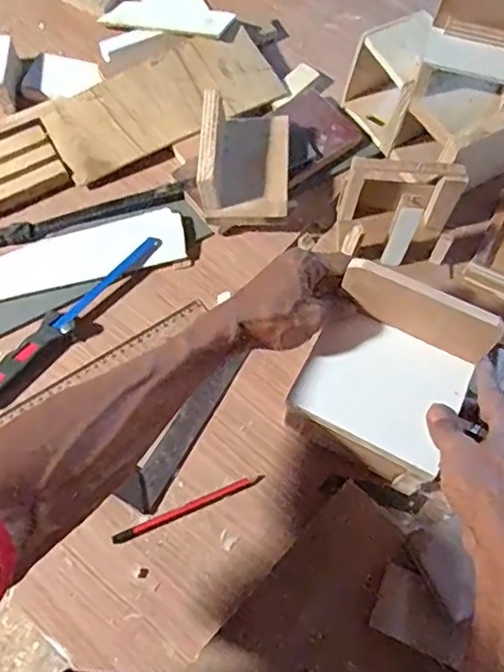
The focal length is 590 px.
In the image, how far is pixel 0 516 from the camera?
32.8 centimetres

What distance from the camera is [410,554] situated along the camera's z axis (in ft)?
1.67

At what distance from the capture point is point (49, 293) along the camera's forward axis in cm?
61.5

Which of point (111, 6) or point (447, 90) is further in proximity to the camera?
point (111, 6)

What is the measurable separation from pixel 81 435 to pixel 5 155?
442 millimetres

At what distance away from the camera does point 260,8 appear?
78.4cm

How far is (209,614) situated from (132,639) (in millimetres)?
66

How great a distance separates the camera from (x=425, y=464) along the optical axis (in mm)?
476

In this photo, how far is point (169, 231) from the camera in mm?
638

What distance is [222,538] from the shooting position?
53.9cm

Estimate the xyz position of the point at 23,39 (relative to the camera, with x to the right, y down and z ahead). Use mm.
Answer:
(-308, -397, 768)

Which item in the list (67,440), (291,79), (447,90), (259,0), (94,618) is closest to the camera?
(67,440)

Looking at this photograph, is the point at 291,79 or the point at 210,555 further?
the point at 291,79

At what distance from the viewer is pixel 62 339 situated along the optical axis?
595 millimetres

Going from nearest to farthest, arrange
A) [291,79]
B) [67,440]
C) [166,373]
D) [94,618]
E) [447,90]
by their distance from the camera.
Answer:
[67,440], [166,373], [94,618], [447,90], [291,79]

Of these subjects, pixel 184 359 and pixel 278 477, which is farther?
pixel 278 477

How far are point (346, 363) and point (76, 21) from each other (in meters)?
0.61

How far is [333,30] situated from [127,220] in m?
0.41

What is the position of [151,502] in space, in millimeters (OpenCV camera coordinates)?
(-90, 149, 545)

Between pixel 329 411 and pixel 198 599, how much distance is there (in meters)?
0.20

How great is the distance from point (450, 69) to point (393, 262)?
0.20 meters

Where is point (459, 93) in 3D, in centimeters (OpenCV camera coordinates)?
(21.1, -24.6, 59.1)

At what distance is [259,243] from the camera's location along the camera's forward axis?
651 mm
